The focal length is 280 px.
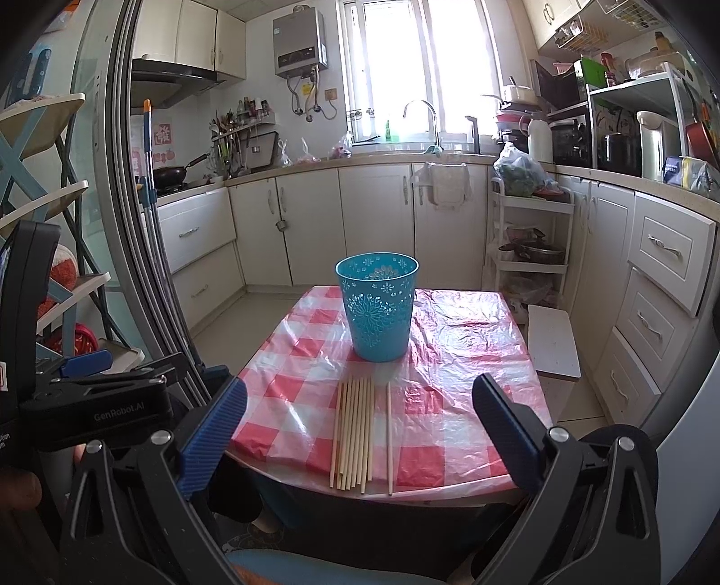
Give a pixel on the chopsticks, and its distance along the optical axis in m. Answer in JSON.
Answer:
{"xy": [353, 432], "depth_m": 0.335}

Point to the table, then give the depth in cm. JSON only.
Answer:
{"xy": [450, 488], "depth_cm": 24.1}

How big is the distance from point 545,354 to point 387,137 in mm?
1652

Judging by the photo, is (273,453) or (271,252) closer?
(273,453)

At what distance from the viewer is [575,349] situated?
63.0 centimetres

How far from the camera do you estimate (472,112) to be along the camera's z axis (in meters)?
1.43

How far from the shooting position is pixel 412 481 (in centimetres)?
26.1

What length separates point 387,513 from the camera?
56.0 centimetres

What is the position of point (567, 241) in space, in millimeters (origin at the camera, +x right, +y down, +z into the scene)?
(921, -266, 957)

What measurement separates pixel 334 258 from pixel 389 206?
16.82 inches

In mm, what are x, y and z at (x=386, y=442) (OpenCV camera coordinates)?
(34, 178, 318)

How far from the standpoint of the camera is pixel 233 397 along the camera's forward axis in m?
0.10

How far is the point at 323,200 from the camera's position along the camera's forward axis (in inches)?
54.38

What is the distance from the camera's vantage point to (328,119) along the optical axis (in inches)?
63.60

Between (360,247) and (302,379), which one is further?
(360,247)

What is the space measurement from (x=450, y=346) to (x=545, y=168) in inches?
46.12

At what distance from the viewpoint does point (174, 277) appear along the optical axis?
114.9 cm

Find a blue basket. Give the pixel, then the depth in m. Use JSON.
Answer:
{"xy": [377, 311], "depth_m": 0.413}

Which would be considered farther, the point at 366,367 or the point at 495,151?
the point at 495,151

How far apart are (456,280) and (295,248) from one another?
36.09 inches
